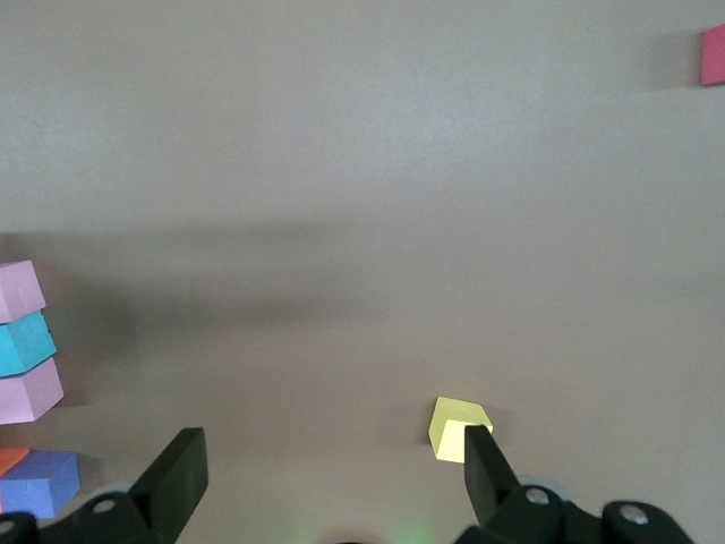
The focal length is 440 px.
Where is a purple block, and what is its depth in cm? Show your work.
Position in the image: (41, 484)
Edge pixels: (40, 452), (40, 518)
Size in pixels = 518 - 452 = 66 px
True size: about 8.3 cm
Depth = focal length * true size / size in pixels = 440 * 8.3 / 66 = 55.3 cm
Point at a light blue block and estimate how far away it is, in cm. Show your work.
Position in the image: (26, 342)
Edge pixels: (12, 322), (30, 368)
Size in pixels = sqrt((30 - 12)^2 + (368 - 322)^2) = 49 px
True size: about 6.2 cm
Depth = focal length * true size / size in pixels = 440 * 6.2 / 49 = 55.7 cm
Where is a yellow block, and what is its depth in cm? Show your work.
Position in the image: (454, 414)
Edge pixels: (454, 462), (466, 402)
Size in pixels = sqrt((466 - 454)^2 + (462 - 402)^2) = 61 px
True size: about 8.0 cm
Depth = focal length * true size / size in pixels = 440 * 8.0 / 61 = 57.7 cm
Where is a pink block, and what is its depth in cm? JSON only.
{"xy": [28, 393], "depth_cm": 53.0}
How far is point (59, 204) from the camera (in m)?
0.532
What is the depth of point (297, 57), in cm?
50.0
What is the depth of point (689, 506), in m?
0.666
